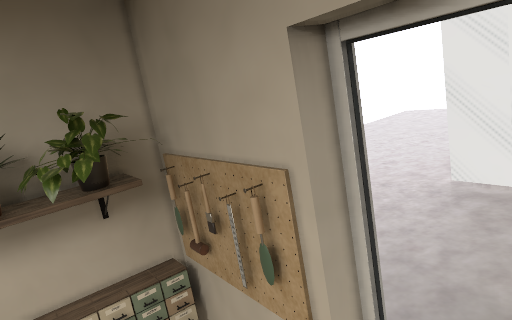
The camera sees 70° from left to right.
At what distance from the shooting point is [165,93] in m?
1.46

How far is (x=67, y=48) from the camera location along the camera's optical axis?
1.45m

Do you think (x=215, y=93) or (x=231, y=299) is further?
(x=231, y=299)

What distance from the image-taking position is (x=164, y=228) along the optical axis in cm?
173.8

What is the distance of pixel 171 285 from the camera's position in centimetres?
159.2

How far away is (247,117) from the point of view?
1.04m

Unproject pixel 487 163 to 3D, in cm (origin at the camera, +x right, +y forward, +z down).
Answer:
(378.6, 594.9, 5.7)

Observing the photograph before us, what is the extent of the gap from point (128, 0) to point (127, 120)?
1.643 ft

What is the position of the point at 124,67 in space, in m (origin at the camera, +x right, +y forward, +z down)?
(-0.572, 1.583, -0.403)

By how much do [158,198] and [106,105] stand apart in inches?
18.82

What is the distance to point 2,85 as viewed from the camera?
1.34 m

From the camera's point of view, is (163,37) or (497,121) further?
(497,121)

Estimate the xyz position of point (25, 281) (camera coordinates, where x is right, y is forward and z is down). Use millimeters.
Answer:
(-900, 1420, 474)

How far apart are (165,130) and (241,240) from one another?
0.62 meters

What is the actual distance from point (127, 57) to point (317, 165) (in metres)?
1.09

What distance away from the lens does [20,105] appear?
1373 millimetres

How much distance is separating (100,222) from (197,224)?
43.0cm

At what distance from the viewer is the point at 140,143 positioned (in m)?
1.65

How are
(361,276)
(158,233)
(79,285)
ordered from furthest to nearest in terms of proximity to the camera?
(158,233) > (79,285) > (361,276)

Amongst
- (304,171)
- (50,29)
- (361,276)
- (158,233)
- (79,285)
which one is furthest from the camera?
(158,233)

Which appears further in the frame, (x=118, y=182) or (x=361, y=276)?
(x=118, y=182)

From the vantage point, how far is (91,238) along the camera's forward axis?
155.0 cm

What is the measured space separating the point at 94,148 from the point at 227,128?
0.44 metres
